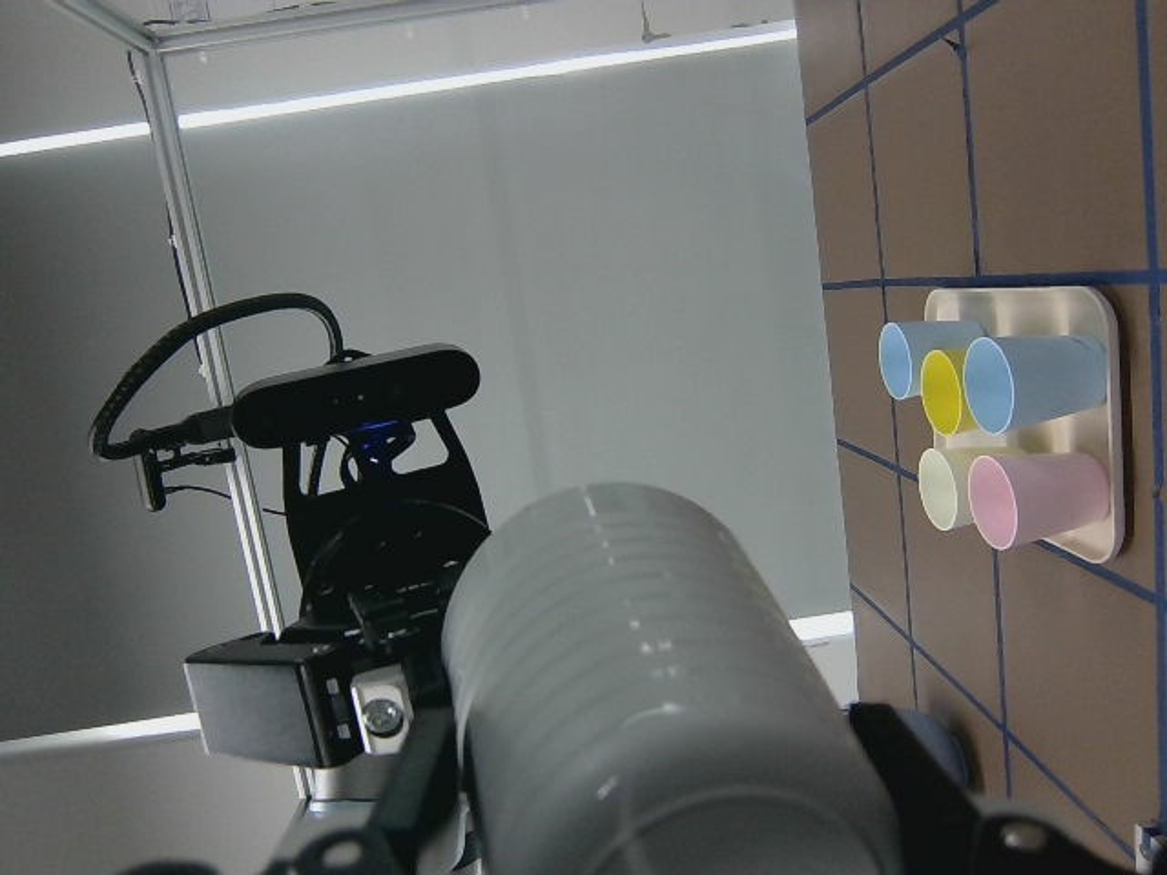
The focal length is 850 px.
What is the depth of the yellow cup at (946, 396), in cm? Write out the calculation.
True size ~ 7.4 cm
Endpoints: (940, 351), (952, 434)
Apparent size = sqrt((952 - 940)**2 + (434 - 351)**2) = 84 px
Distance from the camera = focal length * true size / apparent size = 850 * 7.4 / 84 = 74.9 cm
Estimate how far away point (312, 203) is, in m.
2.045
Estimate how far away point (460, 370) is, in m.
0.309
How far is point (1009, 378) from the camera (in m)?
0.632
